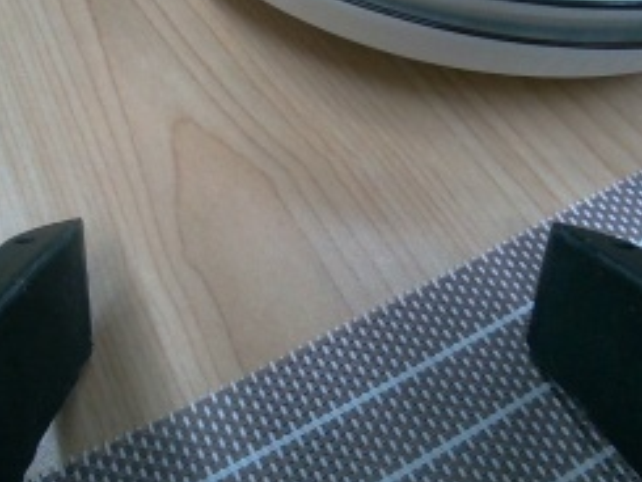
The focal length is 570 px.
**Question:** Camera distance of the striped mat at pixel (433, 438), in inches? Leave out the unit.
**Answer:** 3.8

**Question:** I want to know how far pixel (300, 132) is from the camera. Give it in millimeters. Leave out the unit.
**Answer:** 122

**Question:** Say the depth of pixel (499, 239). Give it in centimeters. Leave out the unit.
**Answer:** 11.6

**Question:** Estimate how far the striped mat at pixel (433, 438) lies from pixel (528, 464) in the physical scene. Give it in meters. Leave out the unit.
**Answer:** 0.015

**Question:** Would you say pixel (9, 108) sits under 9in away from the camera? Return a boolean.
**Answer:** True

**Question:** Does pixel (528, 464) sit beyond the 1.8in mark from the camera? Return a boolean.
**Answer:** True

